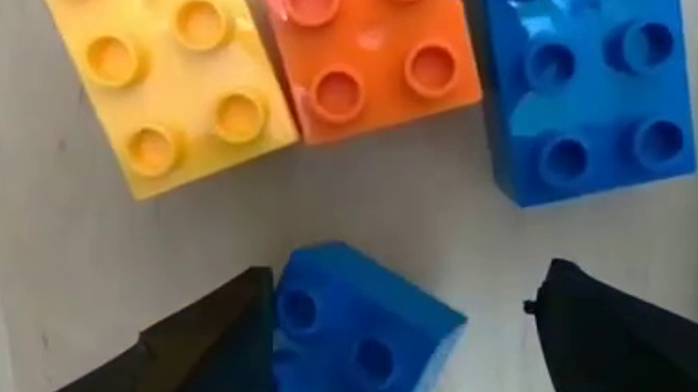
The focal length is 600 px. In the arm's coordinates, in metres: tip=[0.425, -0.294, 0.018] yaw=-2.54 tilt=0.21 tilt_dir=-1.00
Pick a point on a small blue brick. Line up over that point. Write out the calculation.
Small blue brick: at (356, 354)
Where the gripper would land: (405, 289)
Offset right in the picture ≈ -0.010 m
Offset up in the picture ≈ -0.009 m
Picture right, in the arm's axes = (cos(yaw), sin(yaw)) = (cos(-2.54), sin(-2.54)) = (-0.824, -0.566)
Picture up, in the arm's axes = (-sin(yaw), cos(yaw)) = (0.566, -0.824)
Move = offset right · picture right + offset up · picture up = -0.010 · (-0.824, -0.566) + (-0.009) · (0.566, -0.824) = (0.003, 0.013) m
Goal = tip + move = (0.425, -0.294) + (0.003, 0.013) = (0.428, -0.281) m
Distance to move = √(0.003² + 0.013²) = 0.013 m
Lined up already (within 0.02 m)? 0.013 < 0.02, so yes
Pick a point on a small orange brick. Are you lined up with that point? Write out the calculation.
Small orange brick: at (374, 24)
Where the gripper would land: (405, 289)
Offset right in the picture ≈ -0.007 m
Offset up in the picture ≈ 0.046 m
Picture right, in the arm's axes = (cos(yaw), sin(yaw)) = (cos(-2.54), sin(-2.54)) = (-0.824, -0.566)
Picture up, in the arm's axes = (-sin(yaw), cos(yaw)) = (0.566, -0.824)
Move = offset right · picture right + offset up · picture up = -0.007 · (-0.824, -0.566) + 0.046 · (0.566, -0.824) = (0.032, -0.034) m
Goal = tip + move = (0.425, -0.294) + (0.032, -0.034) = (0.457, -0.328) m
Distance to move = √(0.032² + (-0.034)²) = 0.047 m
Lined up (within 0.02 m)? 0.047 ≥ 0.02, so no
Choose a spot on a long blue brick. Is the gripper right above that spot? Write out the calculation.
Long blue brick: at (578, 21)
Where the gripper would land: (405, 289)
Offset right in the picture ≈ 0.025 m
Offset up in the picture ≈ 0.047 m
Picture right, in the arm's axes = (cos(yaw), sin(yaw)) = (cos(-2.54), sin(-2.54)) = (-0.824, -0.566)
Picture up, in the arm's axes = (-sin(yaw), cos(yaw)) = (0.566, -0.824)
Move = offset right · picture right + offset up · picture up = 0.025 · (-0.824, -0.566) + 0.047 · (0.566, -0.824) = (0.006, -0.053) m
Goal = tip + move = (0.425, -0.294) + (0.006, -0.053) = (0.431, -0.347) m
Distance to move = √(0.006² + (-0.053)²) = 0.053 m
Lined up (within 0.02 m)? 0.053 ≥ 0.02, so no
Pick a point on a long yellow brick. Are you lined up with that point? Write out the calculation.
Long yellow brick: at (134, 21)
Where the gripper would land: (405, 289)
Offset right in the picture ≈ -0.045 m
Offset up in the picture ≈ 0.047 m
Picture right, in the arm's axes = (cos(yaw), sin(yaw)) = (cos(-2.54), sin(-2.54)) = (-0.824, -0.566)
Picture up, in the arm's axes = (-sin(yaw), cos(yaw)) = (0.566, -0.824)
Move = offset right · picture right + offset up · picture up = -0.045 · (-0.824, -0.566) + 0.047 · (0.566, -0.824) = (0.064, -0.013) m
Goal = tip + move = (0.425, -0.294) + (0.064, -0.013) = (0.489, -0.307) m
Distance to move = √(0.064² + (-0.013)²) = 0.065 m
Lined up (within 0.02 m)? 0.065 ≥ 0.02, so no
